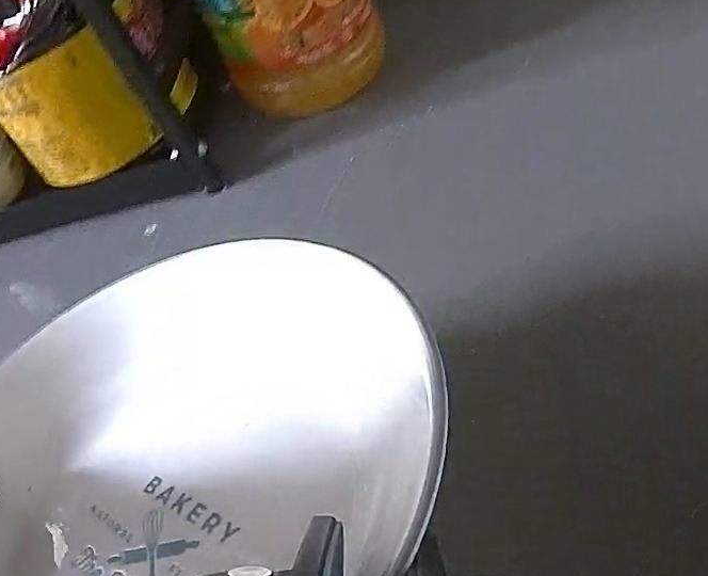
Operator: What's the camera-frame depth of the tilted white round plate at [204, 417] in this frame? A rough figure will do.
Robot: approximately 194 mm
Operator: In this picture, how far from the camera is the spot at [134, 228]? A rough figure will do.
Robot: approximately 388 mm
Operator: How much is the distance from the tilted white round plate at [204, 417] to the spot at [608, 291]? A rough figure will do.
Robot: approximately 161 mm
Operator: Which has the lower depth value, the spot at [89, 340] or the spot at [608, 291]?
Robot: the spot at [89, 340]
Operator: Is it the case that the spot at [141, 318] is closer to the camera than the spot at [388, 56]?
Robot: yes
